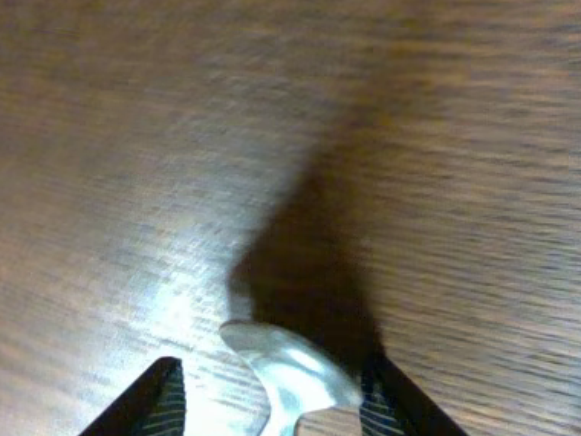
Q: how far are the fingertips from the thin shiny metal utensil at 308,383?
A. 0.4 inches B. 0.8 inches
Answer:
A. 0.4 inches
